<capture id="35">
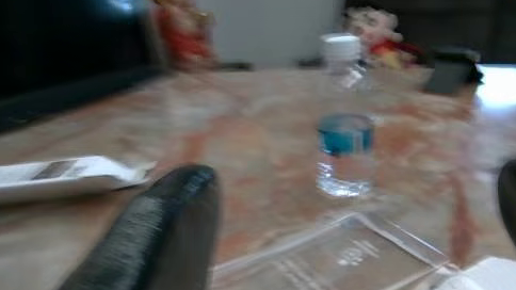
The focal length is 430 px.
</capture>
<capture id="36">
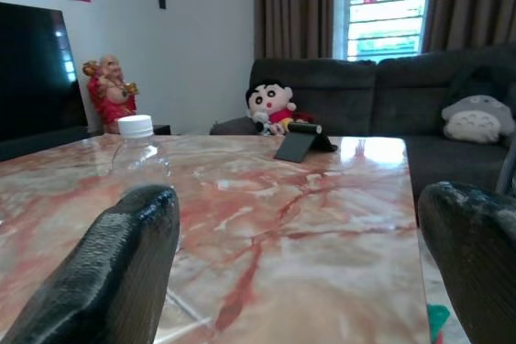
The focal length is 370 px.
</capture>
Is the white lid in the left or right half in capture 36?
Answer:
Left
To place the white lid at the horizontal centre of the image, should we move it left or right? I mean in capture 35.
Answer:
Left
